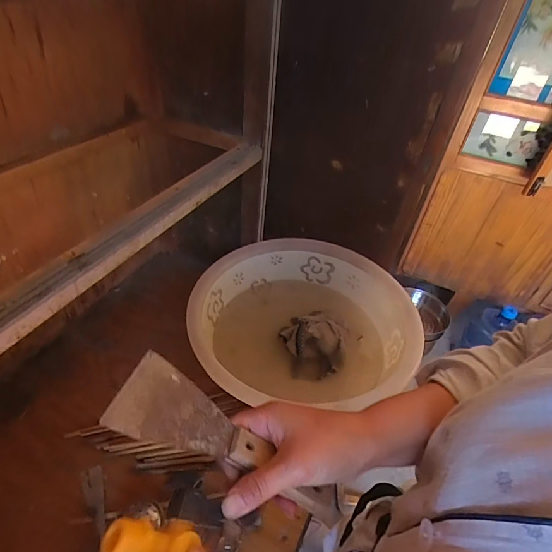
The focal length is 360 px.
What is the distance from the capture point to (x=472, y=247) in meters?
1.701

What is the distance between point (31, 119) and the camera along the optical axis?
51.3cm

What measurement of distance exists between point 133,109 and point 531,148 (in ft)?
4.612

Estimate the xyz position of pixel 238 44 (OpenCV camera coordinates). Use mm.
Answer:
(-57, -354, 557)

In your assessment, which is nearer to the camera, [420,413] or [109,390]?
[420,413]

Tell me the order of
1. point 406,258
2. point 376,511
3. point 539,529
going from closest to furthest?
point 539,529 → point 376,511 → point 406,258

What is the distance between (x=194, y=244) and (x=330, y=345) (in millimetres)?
411

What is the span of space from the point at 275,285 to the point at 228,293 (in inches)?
4.40

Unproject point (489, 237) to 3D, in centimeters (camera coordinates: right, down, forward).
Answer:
(95.5, -17.1, 162.8)

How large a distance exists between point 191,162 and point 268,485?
0.626 metres

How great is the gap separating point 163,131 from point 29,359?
1.526 feet

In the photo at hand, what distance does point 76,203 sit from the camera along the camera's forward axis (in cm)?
63.4

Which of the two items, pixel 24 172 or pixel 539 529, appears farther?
pixel 24 172

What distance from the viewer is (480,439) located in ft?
0.659

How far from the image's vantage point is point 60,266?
345 millimetres

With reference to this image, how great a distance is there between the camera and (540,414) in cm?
18.7

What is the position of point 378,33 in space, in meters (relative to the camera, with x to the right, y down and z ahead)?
(0.124, -0.294, 0.441)

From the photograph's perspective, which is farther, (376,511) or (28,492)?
(28,492)

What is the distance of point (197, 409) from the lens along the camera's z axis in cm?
28.1

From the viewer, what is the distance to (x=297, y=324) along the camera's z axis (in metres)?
0.660

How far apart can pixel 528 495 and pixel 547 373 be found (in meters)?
0.066

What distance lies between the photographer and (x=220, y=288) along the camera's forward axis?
2.215 ft

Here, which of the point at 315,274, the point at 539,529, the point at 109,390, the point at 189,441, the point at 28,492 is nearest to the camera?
the point at 539,529
